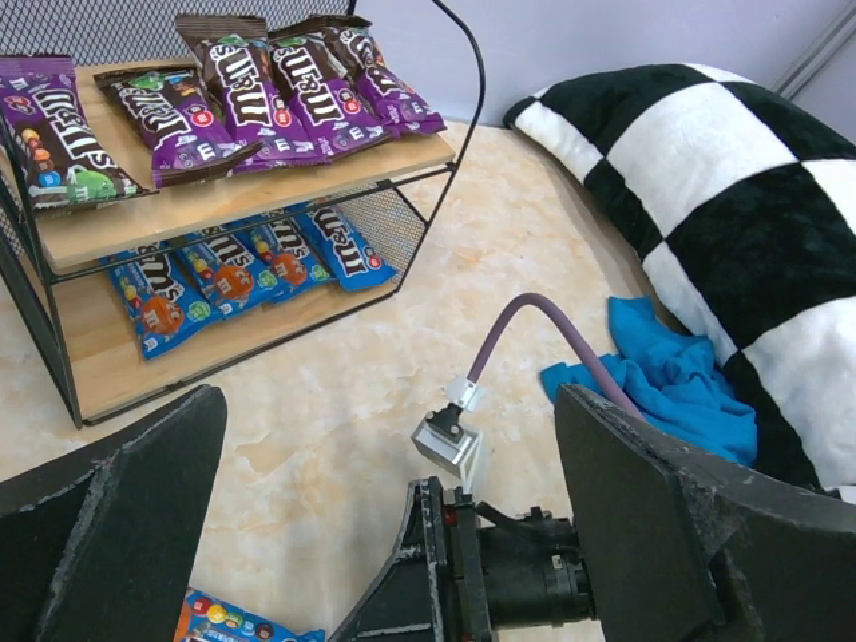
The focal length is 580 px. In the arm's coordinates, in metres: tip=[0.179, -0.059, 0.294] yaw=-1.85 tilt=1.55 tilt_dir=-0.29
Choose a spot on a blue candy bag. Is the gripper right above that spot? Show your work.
Blue candy bag: pixel (169, 310)
Going straight down, the gripper lands at: (261, 615)
Gap right in the image ≈ -0.097 m
Gap up in the image ≈ 0.200 m
Image right, in the arm's axes = (cos(yaw), sin(yaw)) = (cos(-1.85), sin(-1.85)) = (-0.276, -0.961)
Image up, in the arm's axes = (-sin(yaw), cos(yaw)) = (0.961, -0.276)
Move = gap right × image right + gap up × image up = -0.097 × (-0.276, -0.961) + 0.200 × (0.961, -0.276) = (0.219, 0.038) m
New position = tip + move = (0.179, -0.059) + (0.219, 0.038) = (0.398, -0.021) m
Distance to move = √(0.219² + 0.038²) = 0.222 m
Lined up (within 0.02 m)? 0.222 ≥ 0.02, so no
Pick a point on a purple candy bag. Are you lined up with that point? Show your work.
Purple candy bag: pixel (224, 39)
Going straight down, the gripper lands at: (261, 615)
Gap right in the image ≈ -0.088 m
Gap up in the image ≈ 0.304 m
Image right, in the arm's axes = (cos(yaw), sin(yaw)) = (cos(-1.85), sin(-1.85)) = (-0.276, -0.961)
Image up, in the arm's axes = (-sin(yaw), cos(yaw)) = (0.961, -0.276)
Move = gap right × image right + gap up × image up = -0.088 × (-0.276, -0.961) + 0.304 × (0.961, -0.276) = (0.316, 0.001) m
New position = tip + move = (0.179, -0.059) + (0.316, 0.001) = (0.495, -0.058) m
Distance to move = √(0.316² + 0.001²) = 0.316 m
Lined up (within 0.02 m)? 0.316 ≥ 0.02, so no
